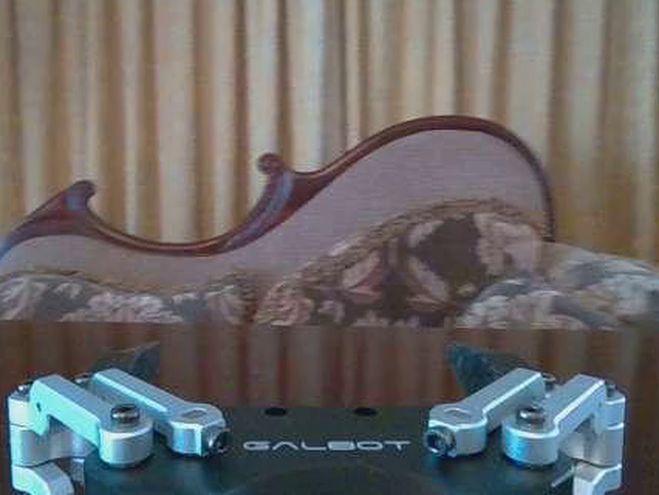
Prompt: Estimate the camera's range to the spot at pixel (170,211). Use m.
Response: 2.26 metres or so.

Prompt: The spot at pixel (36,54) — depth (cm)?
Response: Its depth is about 215 centimetres.

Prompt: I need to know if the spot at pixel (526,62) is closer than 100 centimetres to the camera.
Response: no

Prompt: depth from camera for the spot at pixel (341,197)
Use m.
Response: It's 1.72 metres away.

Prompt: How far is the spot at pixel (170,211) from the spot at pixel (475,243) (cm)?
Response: approx 123 centimetres

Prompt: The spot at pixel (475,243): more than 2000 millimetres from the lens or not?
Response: no

